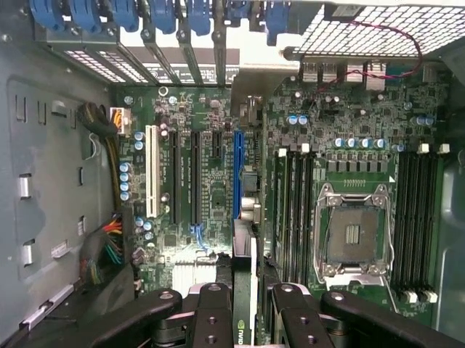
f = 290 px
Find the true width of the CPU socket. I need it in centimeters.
roughly 7.8 centimetres
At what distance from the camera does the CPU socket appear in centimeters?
roughly 28.7 centimetres
